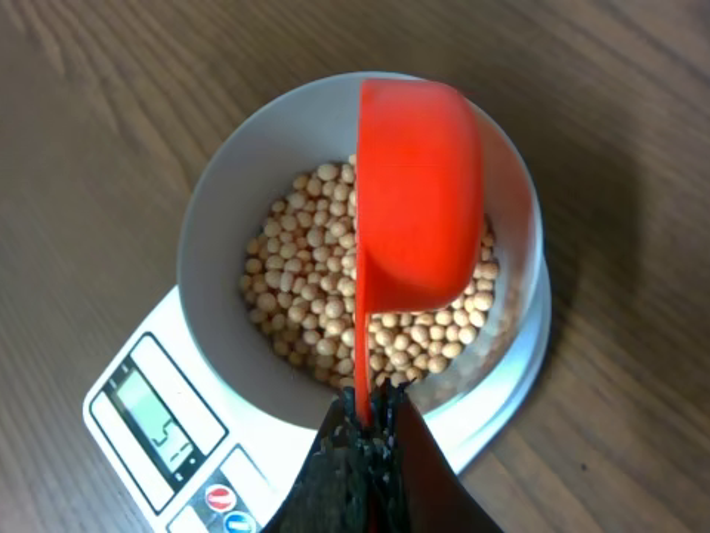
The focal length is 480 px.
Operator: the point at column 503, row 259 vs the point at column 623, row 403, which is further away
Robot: The point at column 623, row 403 sits farther back.
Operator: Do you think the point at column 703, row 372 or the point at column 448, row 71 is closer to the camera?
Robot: That's the point at column 703, row 372.
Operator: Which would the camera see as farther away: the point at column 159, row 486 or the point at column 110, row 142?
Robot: The point at column 110, row 142.
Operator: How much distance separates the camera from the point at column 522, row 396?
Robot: It's 0.185m away.
